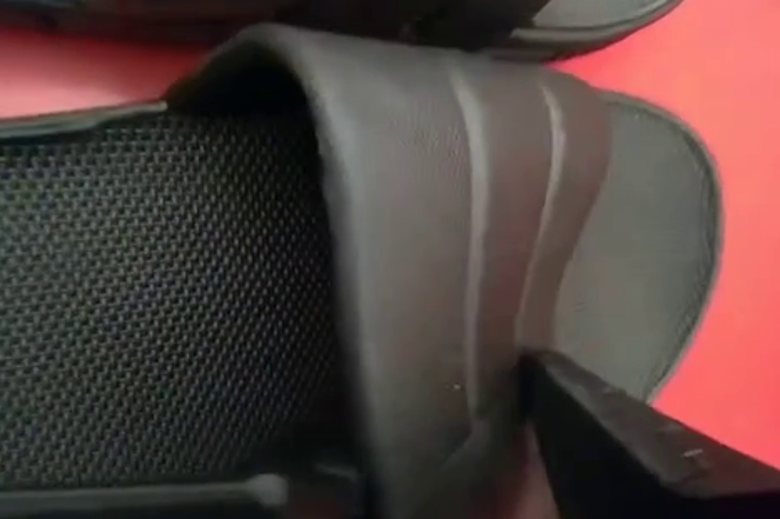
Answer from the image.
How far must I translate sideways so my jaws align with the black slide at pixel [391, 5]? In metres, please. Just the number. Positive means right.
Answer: -0.015
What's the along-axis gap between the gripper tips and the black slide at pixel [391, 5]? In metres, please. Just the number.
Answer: 0.016
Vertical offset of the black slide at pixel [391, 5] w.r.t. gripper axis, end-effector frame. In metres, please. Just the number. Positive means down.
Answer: -0.068
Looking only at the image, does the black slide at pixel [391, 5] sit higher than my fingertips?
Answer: yes
